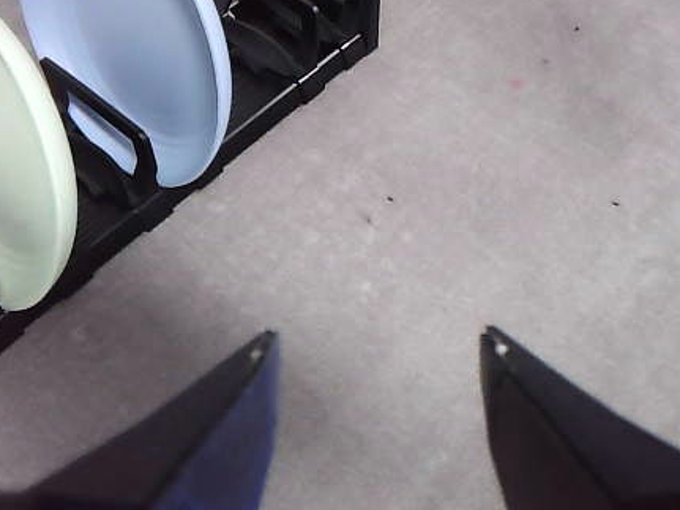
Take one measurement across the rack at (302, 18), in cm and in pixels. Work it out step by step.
Actual span ~ 12.4 cm
Opposite edges: (53, 61), (172, 207)
Span in the image = sqrt((172 - 53)**2 + (207 - 61)**2) = 188 px
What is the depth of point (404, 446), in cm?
42.0
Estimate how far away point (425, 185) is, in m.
0.528
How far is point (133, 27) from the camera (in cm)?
47.6
